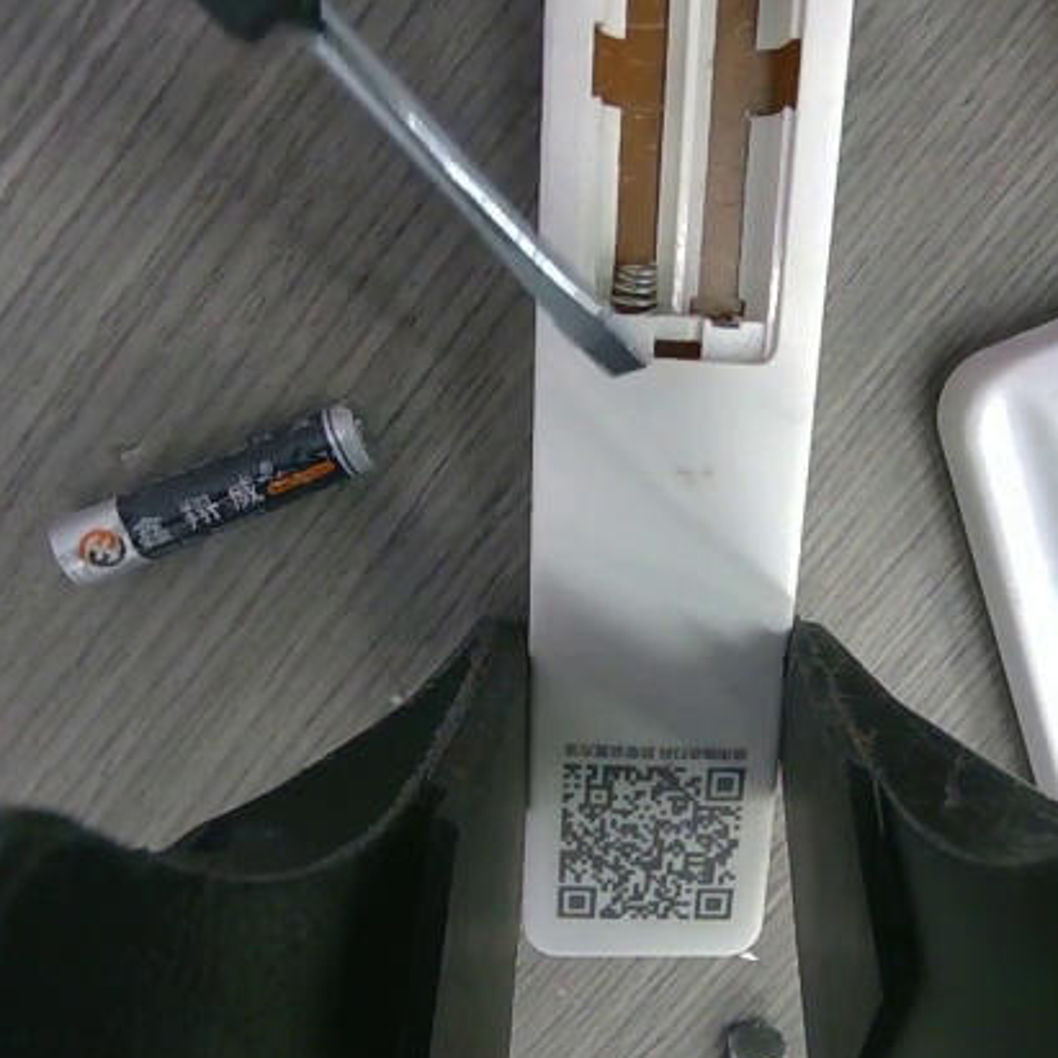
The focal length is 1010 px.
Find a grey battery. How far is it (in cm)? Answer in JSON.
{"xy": [106, 539], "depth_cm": 13.1}
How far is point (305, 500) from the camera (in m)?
0.141
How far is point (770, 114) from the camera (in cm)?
12.1
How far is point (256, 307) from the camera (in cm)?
13.3
